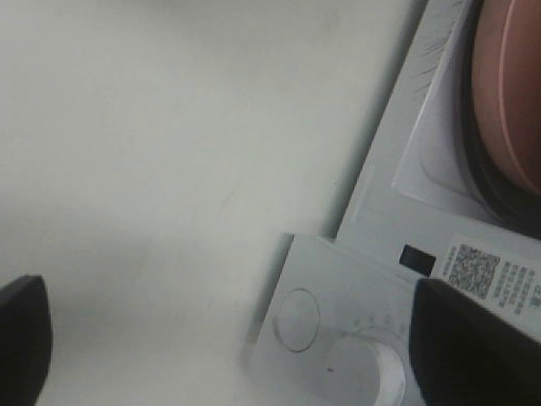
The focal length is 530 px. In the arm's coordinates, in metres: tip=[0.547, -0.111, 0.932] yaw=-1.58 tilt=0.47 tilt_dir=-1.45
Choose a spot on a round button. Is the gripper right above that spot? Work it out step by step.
Round button: at (298, 318)
Going straight down, the gripper lands at: (71, 145)
Error right in the image: about 0.118 m
Error up in the image: about -0.111 m
Image right, in the arm's axes = (cos(yaw), sin(yaw)) = (cos(-1.58), sin(-1.58)) = (-0.009, -1.000)
Image up, in the arm's axes = (-sin(yaw), cos(yaw)) = (1.000, -0.009)
Move = error right * image right + error up * image up = 0.118 * (-0.009, -1.000) + (-0.111) * (1.000, -0.009) = (-0.112, -0.117) m
Goal = tip + move = (0.547, -0.111) + (-0.112, -0.117) = (0.435, -0.228) m
Distance to move = sqrt((-0.112)^2 + (-0.117)^2) = 0.162 m
Lined up (within 0.02 m)? 0.162 >= 0.02, so no
